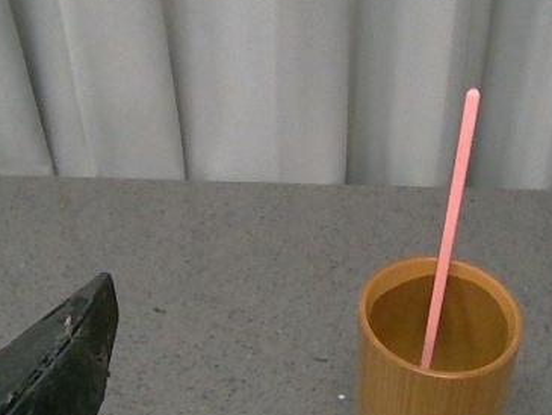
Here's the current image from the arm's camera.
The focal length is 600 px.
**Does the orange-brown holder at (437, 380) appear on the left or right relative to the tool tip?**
right

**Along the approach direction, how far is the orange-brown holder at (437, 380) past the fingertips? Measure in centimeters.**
10.8

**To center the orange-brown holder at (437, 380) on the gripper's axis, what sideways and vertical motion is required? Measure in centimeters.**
right 5.3, down 15.4

